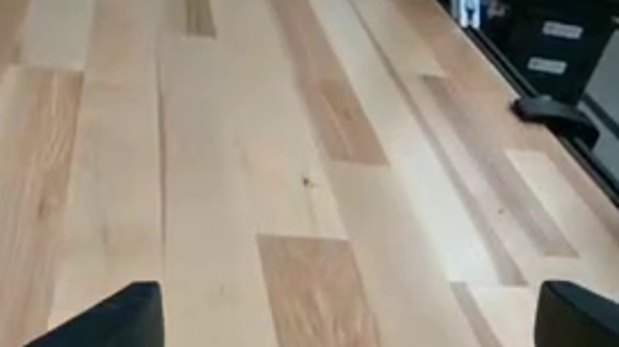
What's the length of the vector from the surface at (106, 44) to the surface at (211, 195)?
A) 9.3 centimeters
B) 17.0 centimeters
B)
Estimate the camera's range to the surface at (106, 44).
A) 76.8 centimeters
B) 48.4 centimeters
B)
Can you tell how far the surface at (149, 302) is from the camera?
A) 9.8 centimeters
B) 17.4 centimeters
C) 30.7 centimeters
A)
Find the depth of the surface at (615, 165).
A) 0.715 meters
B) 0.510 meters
B)
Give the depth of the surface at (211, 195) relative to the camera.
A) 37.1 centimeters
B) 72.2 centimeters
A)
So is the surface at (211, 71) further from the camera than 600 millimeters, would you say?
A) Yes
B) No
B)
